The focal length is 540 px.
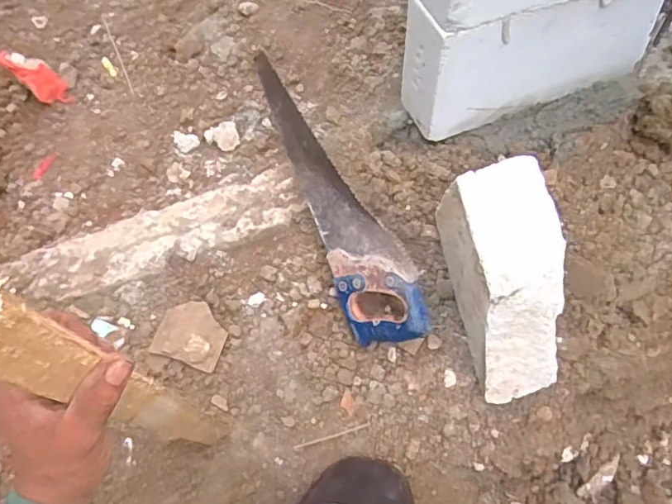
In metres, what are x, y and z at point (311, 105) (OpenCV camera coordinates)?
(-0.043, -0.254, 0.938)

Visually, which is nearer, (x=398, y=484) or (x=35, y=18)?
(x=398, y=484)

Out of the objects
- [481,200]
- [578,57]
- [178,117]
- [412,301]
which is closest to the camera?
[481,200]

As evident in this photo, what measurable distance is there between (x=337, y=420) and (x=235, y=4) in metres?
0.808

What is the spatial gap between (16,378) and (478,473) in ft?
2.089

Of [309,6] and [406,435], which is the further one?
[309,6]

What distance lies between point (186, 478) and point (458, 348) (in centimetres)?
39.7

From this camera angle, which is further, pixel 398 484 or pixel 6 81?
pixel 6 81

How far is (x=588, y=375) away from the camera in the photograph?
76.1cm

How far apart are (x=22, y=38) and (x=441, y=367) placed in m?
0.978

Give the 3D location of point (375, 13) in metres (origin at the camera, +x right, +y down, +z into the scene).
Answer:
(0.073, -0.442, 1.008)

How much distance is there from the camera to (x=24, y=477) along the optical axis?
1.126 feet

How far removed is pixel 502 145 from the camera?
0.840 m

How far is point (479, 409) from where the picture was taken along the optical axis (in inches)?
29.36

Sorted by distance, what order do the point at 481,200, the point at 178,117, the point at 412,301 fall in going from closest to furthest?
1. the point at 481,200
2. the point at 412,301
3. the point at 178,117

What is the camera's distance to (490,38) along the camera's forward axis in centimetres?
67.5

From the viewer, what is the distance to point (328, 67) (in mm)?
964

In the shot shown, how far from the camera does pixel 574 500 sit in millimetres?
822

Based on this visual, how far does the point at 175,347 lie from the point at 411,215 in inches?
15.38

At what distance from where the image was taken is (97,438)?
351mm

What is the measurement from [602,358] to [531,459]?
6.79 inches

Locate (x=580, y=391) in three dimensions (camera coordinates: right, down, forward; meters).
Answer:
(0.341, 0.194, 0.764)

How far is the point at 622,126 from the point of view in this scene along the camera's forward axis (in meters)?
0.866
